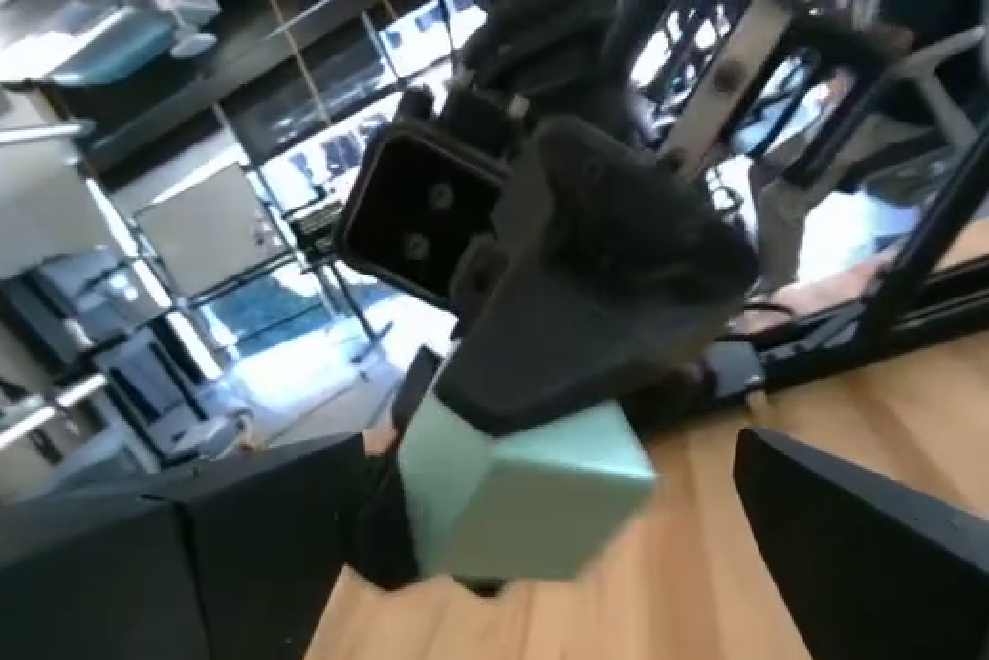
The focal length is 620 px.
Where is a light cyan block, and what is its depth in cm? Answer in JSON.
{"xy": [525, 498], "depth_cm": 10.4}
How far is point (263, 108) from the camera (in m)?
4.339
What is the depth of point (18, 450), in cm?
300.7
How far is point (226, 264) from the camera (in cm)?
448.9
